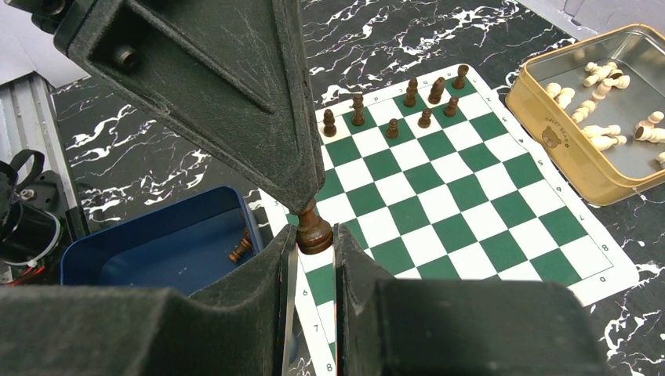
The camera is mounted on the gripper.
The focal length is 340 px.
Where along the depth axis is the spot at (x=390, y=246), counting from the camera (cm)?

36.7

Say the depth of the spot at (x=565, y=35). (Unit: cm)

50.1

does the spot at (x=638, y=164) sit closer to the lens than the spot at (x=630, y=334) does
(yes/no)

No

